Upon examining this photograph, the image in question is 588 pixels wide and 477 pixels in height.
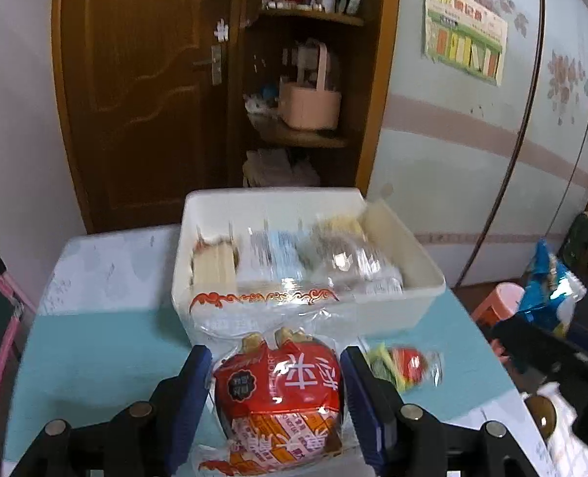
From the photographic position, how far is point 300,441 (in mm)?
76

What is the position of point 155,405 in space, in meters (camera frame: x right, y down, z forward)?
(-0.040, 0.048, 0.070)

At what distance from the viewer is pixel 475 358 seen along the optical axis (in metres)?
0.34

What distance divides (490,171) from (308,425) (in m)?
1.35

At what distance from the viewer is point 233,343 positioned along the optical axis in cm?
12.4

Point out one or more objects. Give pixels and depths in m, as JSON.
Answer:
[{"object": "pink basket", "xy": [310, 103], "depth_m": 0.930}, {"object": "dark wooden door", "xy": [147, 84], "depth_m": 1.135}]

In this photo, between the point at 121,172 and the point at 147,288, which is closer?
the point at 147,288

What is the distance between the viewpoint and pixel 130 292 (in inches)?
14.86

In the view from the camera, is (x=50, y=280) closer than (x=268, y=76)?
Yes

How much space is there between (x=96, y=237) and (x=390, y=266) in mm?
502

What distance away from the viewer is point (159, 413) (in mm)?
67

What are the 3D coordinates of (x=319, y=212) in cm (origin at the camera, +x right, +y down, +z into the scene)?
(4.3, -4.4, 51.0)

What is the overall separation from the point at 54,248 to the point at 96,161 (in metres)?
0.49

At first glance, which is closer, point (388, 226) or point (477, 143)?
point (388, 226)

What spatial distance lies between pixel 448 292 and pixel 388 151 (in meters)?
0.61

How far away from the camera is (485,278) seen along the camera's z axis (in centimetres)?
152.9

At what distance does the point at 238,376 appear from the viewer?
0.292ft

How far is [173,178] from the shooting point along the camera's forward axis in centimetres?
144.2
